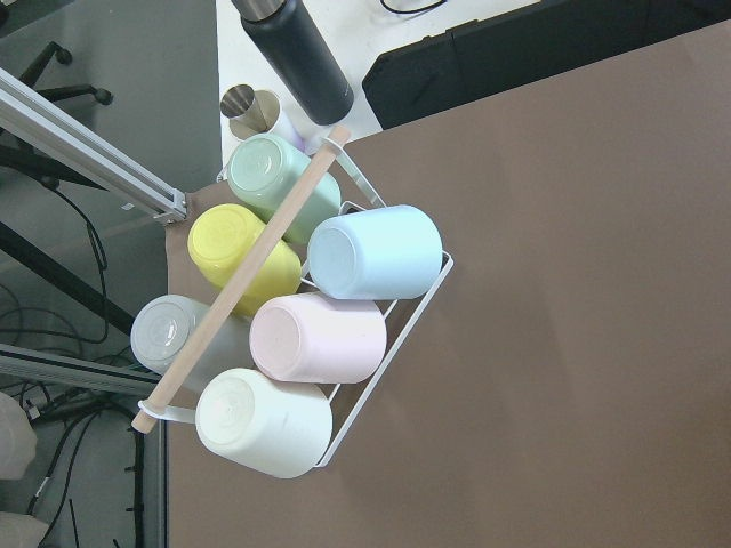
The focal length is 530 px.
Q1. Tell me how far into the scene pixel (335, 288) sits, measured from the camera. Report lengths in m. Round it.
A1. 0.36 m

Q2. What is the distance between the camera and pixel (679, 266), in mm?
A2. 434 mm

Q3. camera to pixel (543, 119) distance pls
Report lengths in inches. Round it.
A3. 20 in

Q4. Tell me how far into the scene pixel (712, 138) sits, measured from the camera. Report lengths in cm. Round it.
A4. 46 cm

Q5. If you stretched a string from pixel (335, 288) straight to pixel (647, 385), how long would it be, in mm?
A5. 258 mm

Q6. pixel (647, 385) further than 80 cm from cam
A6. no

